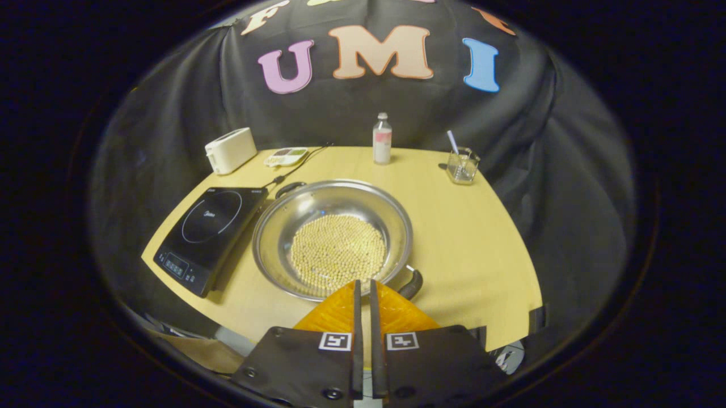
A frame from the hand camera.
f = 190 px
> Could you tell me how far apart point x=431, y=188 and point x=482, y=228 really are (cm)? Reply in plain English.
The segment joining point x=431, y=188 and point x=482, y=228 has a length of 19.9 centimetres.
> Identify whichever of point x=396, y=331 and point x=242, y=309 lies farther from the camera. Reply in plain English.
Of point x=396, y=331 and point x=242, y=309, the more remote from the camera is point x=242, y=309.
> Taking 100 centimetres as the threshold, is point x=265, y=101 beyond it from the camera?
no
> Distance between point x=265, y=101 and point x=242, y=309 please
(in cm) Reply in plain English.
The distance of point x=265, y=101 from point x=242, y=309 is about 90.7 centimetres.
